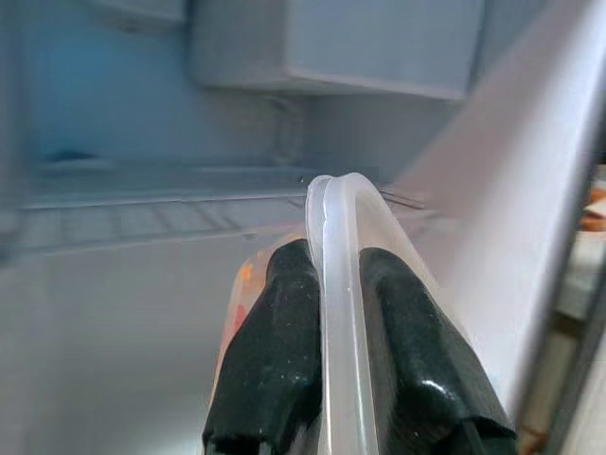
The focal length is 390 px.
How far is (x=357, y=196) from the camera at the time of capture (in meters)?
0.111

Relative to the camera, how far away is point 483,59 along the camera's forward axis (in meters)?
0.349

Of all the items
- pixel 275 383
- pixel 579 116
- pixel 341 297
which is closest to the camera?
pixel 275 383

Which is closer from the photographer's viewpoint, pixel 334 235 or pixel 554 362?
pixel 334 235

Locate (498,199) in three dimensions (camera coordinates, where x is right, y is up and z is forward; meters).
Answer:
(0.195, 0.029, 0.388)

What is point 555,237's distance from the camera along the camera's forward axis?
35.1cm

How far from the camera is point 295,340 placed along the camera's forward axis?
6.3 centimetres

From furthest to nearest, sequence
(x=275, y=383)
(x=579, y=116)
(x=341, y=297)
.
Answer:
(x=579, y=116), (x=341, y=297), (x=275, y=383)

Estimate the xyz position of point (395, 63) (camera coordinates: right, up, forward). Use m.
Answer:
(0.070, 0.130, 0.302)

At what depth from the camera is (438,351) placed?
0.200 ft

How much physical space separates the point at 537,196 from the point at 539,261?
61mm

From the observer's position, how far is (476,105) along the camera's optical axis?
1.275 ft

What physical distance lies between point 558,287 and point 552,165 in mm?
113

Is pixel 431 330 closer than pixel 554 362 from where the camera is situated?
Yes

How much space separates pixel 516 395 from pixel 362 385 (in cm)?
40.8

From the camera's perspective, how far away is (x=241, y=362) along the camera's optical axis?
0.197 feet

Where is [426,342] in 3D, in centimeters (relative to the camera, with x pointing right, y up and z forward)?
(1.9, -1.8, 6.2)

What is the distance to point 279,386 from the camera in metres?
0.056

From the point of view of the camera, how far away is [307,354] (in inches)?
2.43

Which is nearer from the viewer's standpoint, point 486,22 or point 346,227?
point 346,227

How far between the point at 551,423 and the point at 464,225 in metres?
0.209

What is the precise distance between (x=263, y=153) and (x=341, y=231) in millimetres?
466
